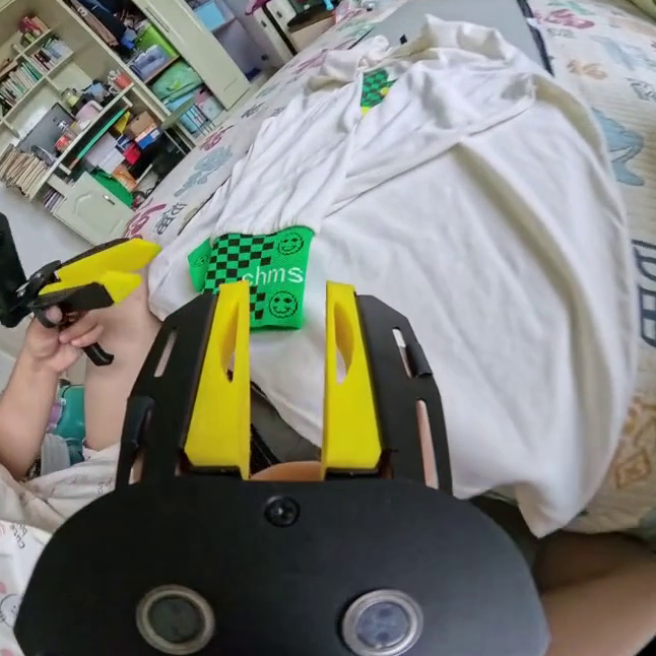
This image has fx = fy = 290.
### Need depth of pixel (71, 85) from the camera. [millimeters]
Roughly 1804mm.

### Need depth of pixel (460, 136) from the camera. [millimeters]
Roughly 355mm.

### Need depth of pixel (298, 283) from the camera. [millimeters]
Roughly 341mm.

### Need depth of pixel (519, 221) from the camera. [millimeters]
Roughly 276mm.

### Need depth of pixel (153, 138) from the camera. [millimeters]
Roughly 2459mm.

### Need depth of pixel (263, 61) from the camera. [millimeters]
Roughly 3065mm.

